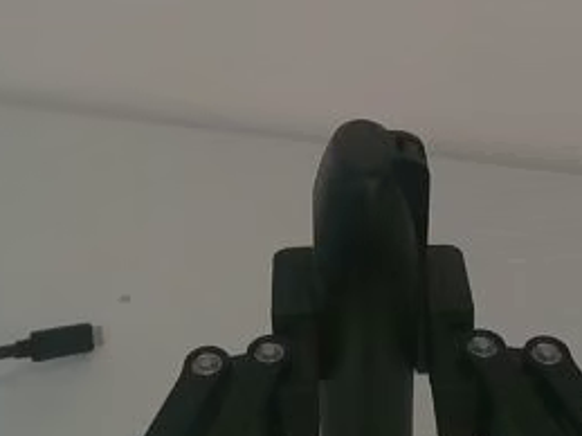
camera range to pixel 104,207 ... 52.9 centimeters.
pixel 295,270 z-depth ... 16.7 centimeters.
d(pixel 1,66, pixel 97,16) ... 9.0 centimeters.
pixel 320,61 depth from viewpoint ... 57.5 centimeters.
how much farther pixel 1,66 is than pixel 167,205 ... 9.7 centimeters.
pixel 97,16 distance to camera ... 58.8 centimeters.
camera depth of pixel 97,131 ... 59.6 centimeters.
